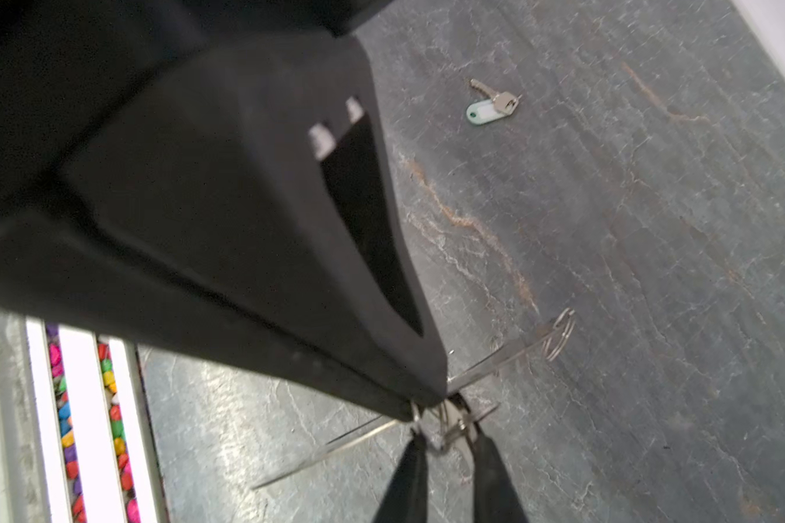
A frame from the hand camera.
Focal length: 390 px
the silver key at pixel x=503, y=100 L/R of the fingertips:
right
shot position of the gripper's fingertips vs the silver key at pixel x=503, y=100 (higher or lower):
lower
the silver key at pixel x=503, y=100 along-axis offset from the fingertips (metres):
0.351
